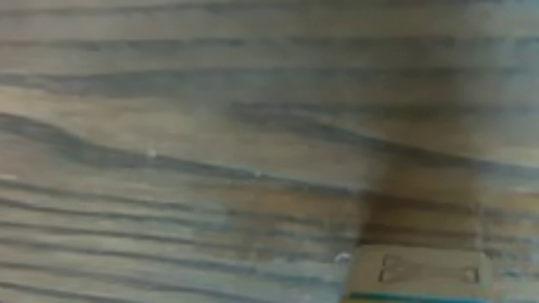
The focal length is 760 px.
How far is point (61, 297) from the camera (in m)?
0.180
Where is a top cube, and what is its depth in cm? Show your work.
Position in the image: (444, 276)
Endpoints: (350, 268), (492, 280)
Span in the image = sqrt((492 - 350)^2 + (280 - 268)^2) = 143 px
True span: about 3.0 cm
Depth = focal length * true span / span in the image = 760 * 3.0 / 143 = 15.9 cm
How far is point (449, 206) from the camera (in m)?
0.166
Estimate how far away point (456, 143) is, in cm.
16.2
